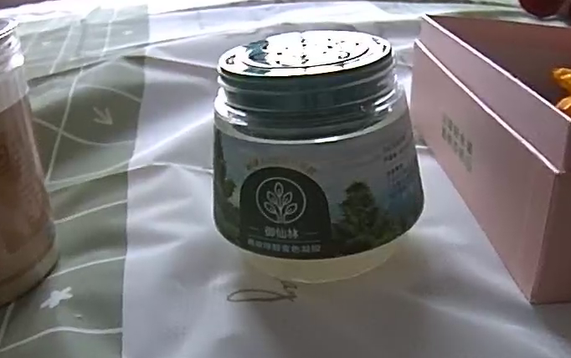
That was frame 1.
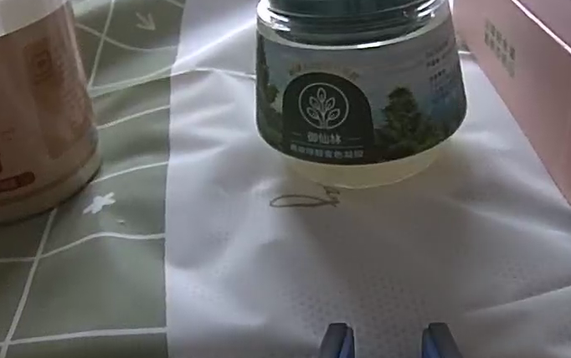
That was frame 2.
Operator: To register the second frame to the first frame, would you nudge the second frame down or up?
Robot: down
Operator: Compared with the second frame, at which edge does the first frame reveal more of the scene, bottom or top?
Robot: top
